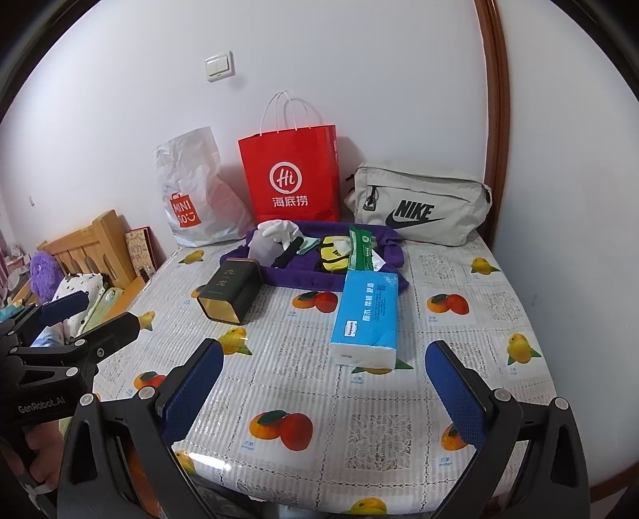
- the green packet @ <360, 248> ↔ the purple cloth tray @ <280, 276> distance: 17.0 cm
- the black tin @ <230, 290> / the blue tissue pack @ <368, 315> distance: 23.4 cm
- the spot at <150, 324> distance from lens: 42.5 cm
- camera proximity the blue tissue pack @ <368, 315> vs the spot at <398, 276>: the blue tissue pack @ <368, 315>
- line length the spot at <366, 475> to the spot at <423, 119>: 78.8 cm
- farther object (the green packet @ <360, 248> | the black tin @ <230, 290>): the green packet
